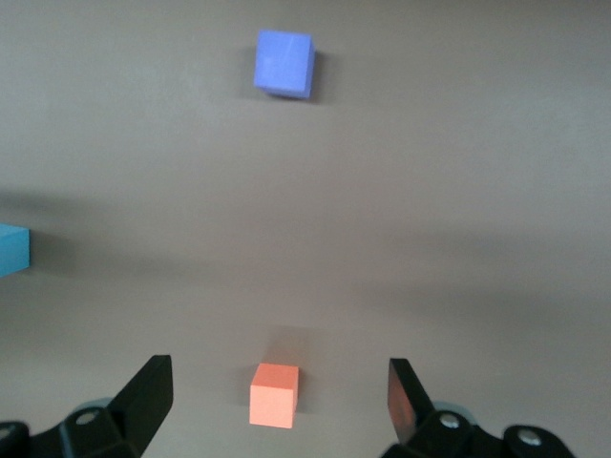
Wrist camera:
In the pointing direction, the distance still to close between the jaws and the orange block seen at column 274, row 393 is 12.8 inches.
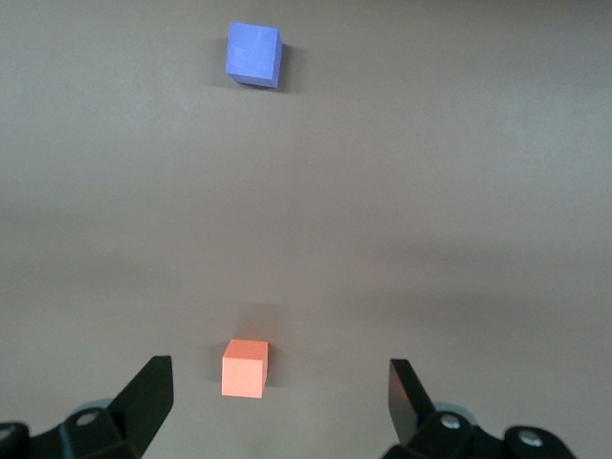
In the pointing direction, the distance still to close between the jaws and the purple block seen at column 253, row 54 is 12.7 inches.
